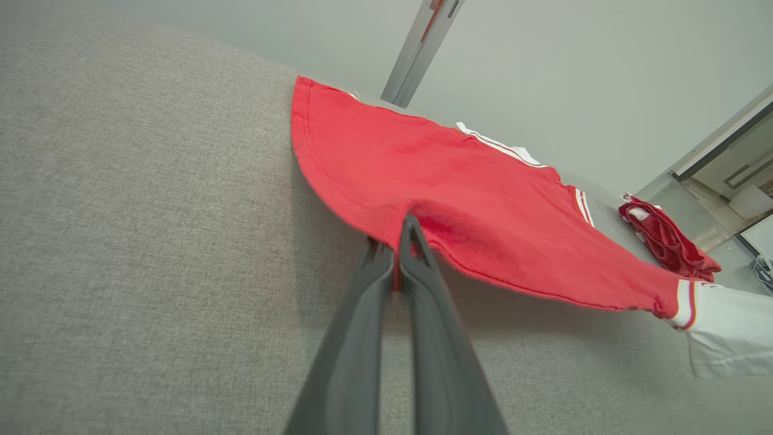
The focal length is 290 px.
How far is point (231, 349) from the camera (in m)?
0.150
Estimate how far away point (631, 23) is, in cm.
65.8
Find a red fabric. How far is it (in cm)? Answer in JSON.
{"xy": [683, 258], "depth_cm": 42.1}
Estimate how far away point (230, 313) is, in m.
0.159
